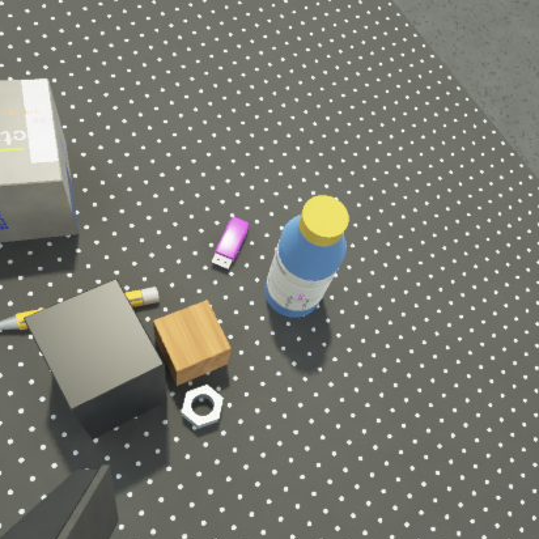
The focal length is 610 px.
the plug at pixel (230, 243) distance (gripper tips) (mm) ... 395
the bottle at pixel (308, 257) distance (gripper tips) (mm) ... 297
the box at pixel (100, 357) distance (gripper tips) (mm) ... 271
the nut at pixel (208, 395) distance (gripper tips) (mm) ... 340
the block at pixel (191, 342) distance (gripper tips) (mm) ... 324
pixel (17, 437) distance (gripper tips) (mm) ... 371
